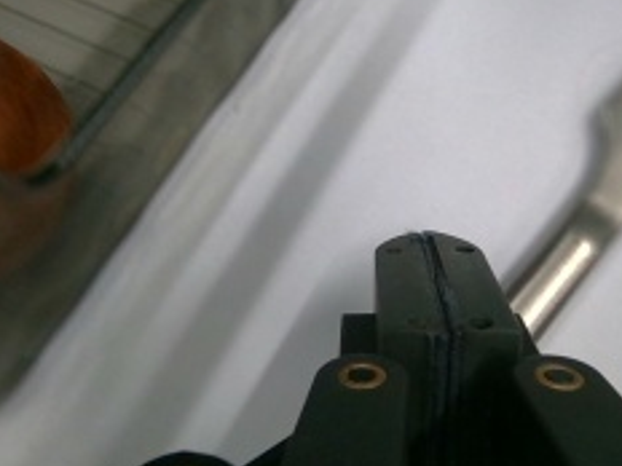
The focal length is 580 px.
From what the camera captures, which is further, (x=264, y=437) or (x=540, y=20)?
(x=540, y=20)

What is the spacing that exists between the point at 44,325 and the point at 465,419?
3.14 inches

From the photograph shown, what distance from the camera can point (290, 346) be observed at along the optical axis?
114 millimetres

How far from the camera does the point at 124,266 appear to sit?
123mm

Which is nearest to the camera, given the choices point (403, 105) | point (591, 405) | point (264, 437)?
point (591, 405)

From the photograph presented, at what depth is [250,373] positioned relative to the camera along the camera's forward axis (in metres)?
0.11

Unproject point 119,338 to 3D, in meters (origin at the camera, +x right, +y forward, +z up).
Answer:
(-0.037, 0.117, -0.021)

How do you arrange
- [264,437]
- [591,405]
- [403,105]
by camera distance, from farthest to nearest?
[403,105] → [264,437] → [591,405]

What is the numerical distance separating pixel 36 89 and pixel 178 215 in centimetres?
3.8

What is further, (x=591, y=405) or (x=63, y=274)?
(x=63, y=274)

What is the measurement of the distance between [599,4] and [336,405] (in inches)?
5.42

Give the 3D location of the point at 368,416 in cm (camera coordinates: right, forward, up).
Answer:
(0.6, 6.0, -1.9)

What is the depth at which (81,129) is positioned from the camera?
0.10m

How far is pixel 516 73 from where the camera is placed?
13.9 centimetres

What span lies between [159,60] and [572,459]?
0.09 metres

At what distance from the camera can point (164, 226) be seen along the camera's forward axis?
0.416 ft

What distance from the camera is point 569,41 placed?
14.3 cm

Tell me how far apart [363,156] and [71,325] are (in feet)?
0.23

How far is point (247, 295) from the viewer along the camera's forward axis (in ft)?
0.39

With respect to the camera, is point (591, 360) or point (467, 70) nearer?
point (591, 360)

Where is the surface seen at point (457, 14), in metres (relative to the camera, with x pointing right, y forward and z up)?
(0.038, 0.148, 0.056)

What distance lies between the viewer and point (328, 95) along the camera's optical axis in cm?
13.9

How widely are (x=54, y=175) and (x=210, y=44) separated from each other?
4.4cm
